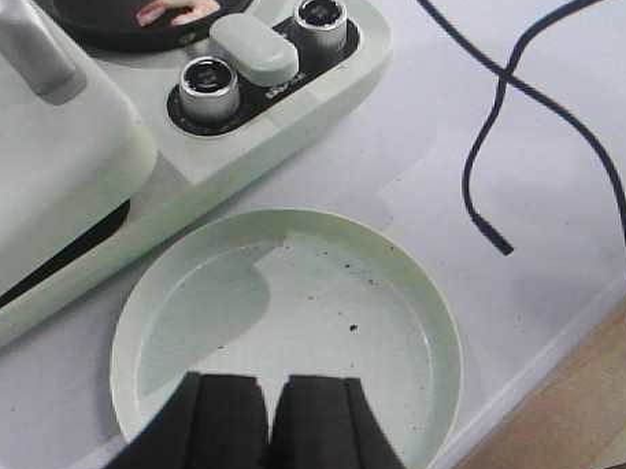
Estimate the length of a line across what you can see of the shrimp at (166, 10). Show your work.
Actual size ≈ 5.1 cm
Opposite edges: (136, 17), (215, 1)
Size in the image = √((215 - 136)² + (17 - 1)²) = 81 px
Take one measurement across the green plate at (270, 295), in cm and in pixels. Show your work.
Actual size ≈ 18.5 cm
Opposite edges: (122, 312), (459, 355)
Size in the image = √((459 - 122)² + (355 - 312)²) = 340 px
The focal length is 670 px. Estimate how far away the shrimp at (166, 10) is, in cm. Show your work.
Distance = focal length × actual size / size in the image = 670 × 5.1 / 81 = 42.2 cm
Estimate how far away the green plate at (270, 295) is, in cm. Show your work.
Distance = focal length × actual size / size in the image = 670 × 18.5 / 340 = 36.5 cm
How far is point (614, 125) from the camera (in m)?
0.460
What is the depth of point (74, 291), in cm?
35.4
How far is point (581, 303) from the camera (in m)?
0.392
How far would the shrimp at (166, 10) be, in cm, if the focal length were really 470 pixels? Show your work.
Distance = focal length × actual size / size in the image = 470 × 5.1 / 81 = 29.6 cm
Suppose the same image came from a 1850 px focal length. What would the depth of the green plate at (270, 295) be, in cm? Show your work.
Distance = focal length × actual size / size in the image = 1850 × 18.5 / 340 = 100.7 cm
